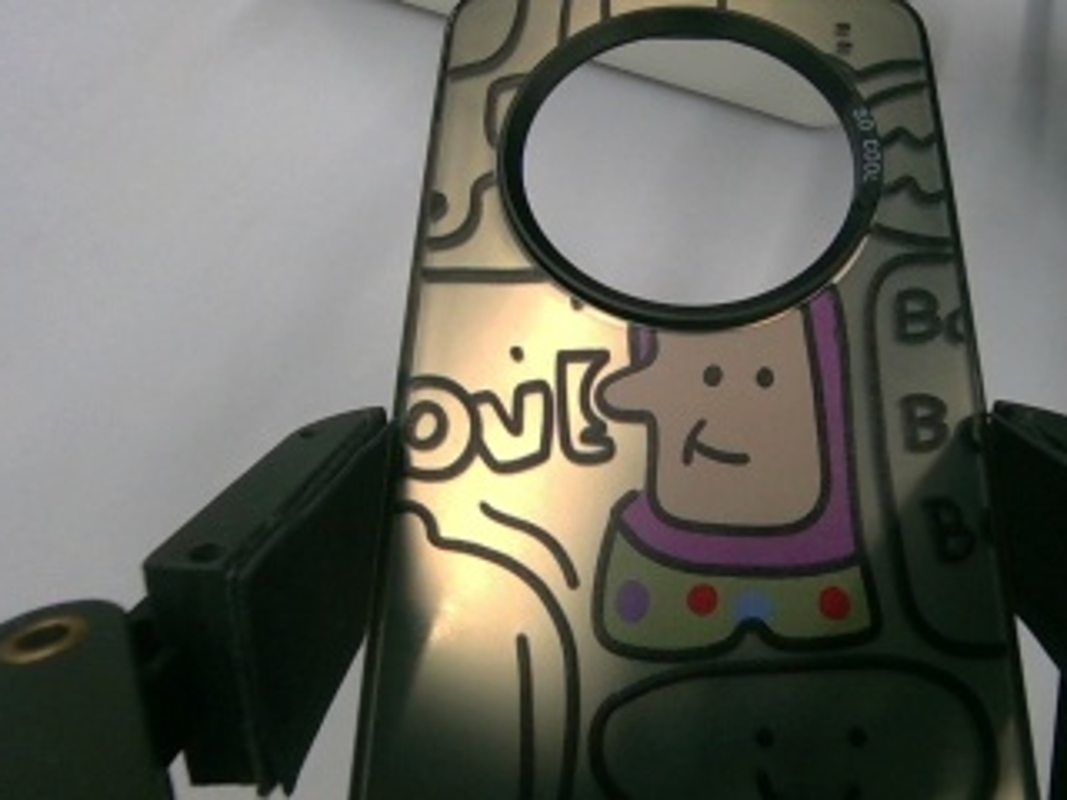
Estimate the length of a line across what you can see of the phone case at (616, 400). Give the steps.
Actual size ~ 7.1 cm
Opposite edges: (398, 400), (981, 400)
Apparent size = 981 - 398 = 583 px
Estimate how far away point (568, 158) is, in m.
0.27
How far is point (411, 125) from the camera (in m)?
0.28
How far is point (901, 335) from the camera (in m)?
0.09
